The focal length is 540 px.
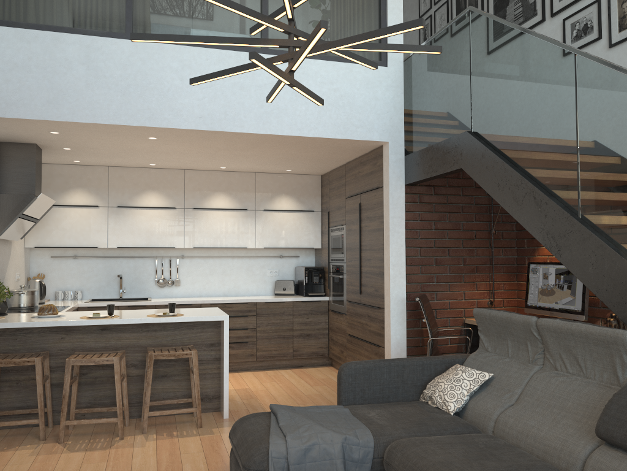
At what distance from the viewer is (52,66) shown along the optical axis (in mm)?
4239

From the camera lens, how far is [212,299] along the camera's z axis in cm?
633

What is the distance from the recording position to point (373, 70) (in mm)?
5018

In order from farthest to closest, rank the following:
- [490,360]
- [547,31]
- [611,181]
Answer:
1. [547,31]
2. [490,360]
3. [611,181]

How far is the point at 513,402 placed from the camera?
305 centimetres

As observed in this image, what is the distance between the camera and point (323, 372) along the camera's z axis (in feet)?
20.7

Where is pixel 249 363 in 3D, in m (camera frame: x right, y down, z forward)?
(-0.76, 1.52, 6.43)

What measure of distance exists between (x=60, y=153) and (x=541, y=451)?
5.04 m

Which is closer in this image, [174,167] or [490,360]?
[490,360]

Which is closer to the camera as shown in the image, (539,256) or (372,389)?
(372,389)

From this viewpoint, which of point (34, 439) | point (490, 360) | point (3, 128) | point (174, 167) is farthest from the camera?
point (174, 167)

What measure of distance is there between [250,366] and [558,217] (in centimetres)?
427

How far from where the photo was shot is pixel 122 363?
14.1 ft

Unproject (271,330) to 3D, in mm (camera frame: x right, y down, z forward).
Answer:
(-501, 1129, 6481)

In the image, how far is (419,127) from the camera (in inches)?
192

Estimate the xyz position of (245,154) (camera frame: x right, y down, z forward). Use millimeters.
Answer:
(-703, -836, 5641)

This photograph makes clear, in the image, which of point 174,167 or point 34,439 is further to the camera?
point 174,167

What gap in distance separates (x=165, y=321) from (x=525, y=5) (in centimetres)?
444

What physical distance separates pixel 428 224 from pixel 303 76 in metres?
1.78

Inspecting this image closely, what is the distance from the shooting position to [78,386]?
14.4 ft

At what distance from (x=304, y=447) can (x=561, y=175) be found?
2107 mm

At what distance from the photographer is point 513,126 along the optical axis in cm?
361

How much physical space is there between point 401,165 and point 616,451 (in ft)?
10.5
